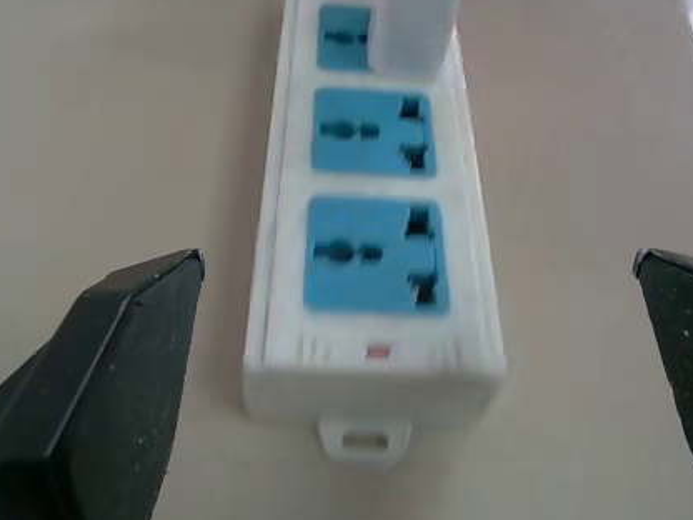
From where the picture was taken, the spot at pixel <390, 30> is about 0.175 meters away.
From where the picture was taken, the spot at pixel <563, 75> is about 0.246 meters away.
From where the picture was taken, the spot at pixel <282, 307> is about 0.141 meters away.
